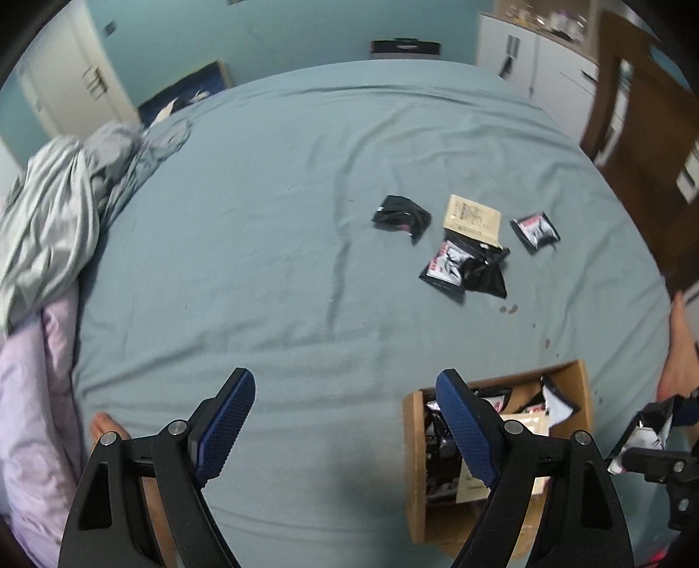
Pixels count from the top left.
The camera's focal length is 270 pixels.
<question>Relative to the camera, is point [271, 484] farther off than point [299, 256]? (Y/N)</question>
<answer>N.</answer>
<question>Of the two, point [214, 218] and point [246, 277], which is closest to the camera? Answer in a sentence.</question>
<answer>In the depth comparison of point [214, 218] and point [246, 277], the closer one is point [246, 277].</answer>
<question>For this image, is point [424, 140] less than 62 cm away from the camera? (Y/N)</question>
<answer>Y.</answer>
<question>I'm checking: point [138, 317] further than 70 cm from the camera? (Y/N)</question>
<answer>N.</answer>
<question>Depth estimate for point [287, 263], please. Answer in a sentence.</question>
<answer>The photo places point [287, 263] at a depth of 35.4 cm.</answer>
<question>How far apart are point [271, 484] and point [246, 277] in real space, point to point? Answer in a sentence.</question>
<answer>Point [271, 484] and point [246, 277] sit about 26.7 cm from each other.</answer>
